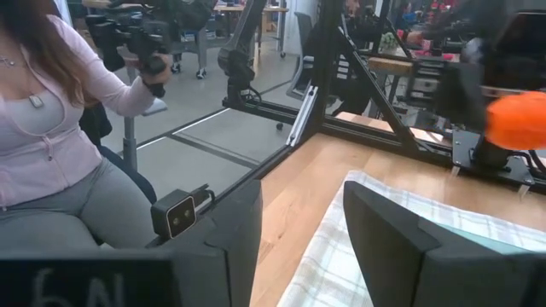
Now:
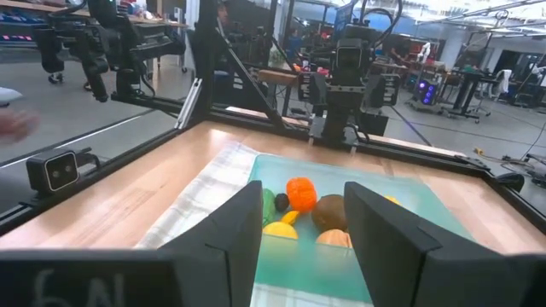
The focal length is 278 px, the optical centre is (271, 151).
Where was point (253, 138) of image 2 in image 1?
[377, 162]
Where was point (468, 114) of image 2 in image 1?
out of view
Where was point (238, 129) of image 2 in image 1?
[356, 146]
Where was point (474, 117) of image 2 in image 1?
out of view
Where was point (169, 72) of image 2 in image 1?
[268, 57]
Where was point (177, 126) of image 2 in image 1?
[289, 143]
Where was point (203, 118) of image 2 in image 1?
[315, 130]
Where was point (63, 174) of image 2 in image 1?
[182, 220]
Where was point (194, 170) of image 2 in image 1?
[315, 211]
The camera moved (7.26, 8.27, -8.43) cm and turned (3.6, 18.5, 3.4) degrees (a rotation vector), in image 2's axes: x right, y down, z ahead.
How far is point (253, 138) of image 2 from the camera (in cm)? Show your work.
In image 1: (377, 162)
Lens distortion: small
With the camera's turn undone = (377, 162) rotated by (-3.6, -18.5, -3.4) degrees = (284, 175)
Parallax in y = 175 - 138 = 37 px
Pixels from centre = 175 - 151 = 24 px
Depth = (focal length · move down - pixels from centre · move ahead) / parallax = (278 · 8.27 - 24 · (-8.43)) / 37 = (2299.06 - (-202.32)) / 37 = 2501.38 / 37 = 67.6 cm
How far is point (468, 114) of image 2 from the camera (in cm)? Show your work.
In image 1: out of view, so can't triangulate
Depth by eye ≈ 492.6 cm
